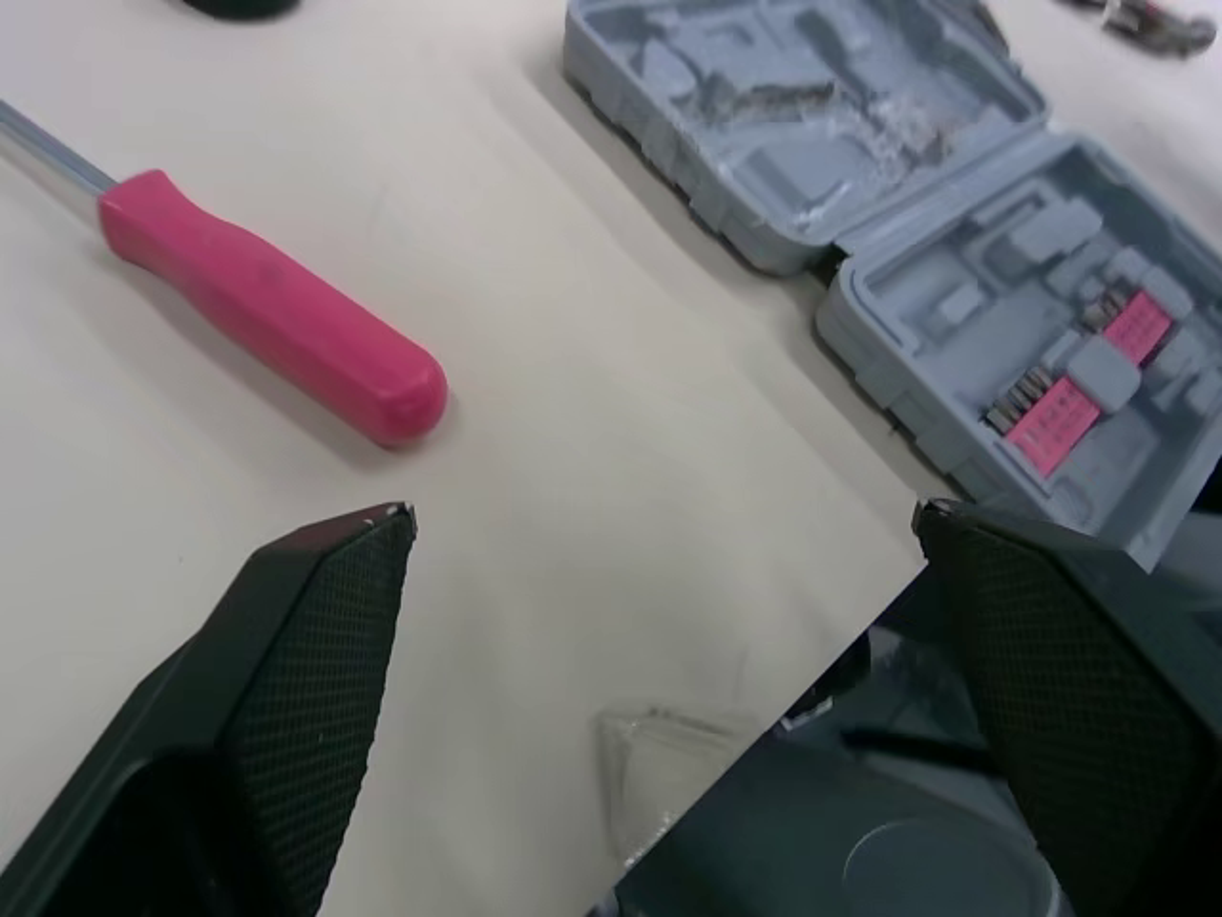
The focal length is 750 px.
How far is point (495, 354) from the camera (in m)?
0.193
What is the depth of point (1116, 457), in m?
0.234
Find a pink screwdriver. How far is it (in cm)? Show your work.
Location: (268, 306)
Edges: (190, 304), (243, 227)
Size in pixels = sqrt((243 - 190)^2 + (304 - 227)^2) = 93 px
Actual size: about 2.1 cm
Distance from the camera = focal length * actual size / size in pixels = 750 * 2.1 / 93 = 16.9 cm
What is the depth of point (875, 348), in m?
0.211
